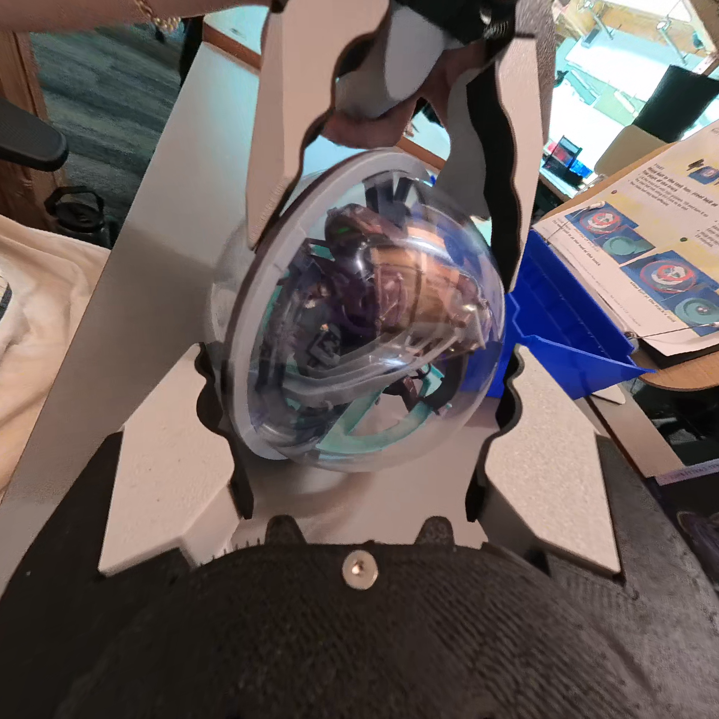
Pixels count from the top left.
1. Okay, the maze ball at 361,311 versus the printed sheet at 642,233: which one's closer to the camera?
maze ball
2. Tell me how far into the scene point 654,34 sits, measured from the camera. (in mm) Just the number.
4387
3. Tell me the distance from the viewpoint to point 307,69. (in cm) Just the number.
9.2
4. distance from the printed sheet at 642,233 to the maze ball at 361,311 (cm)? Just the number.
50.8
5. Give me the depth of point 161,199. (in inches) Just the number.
11.1
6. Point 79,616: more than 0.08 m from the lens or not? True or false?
False.
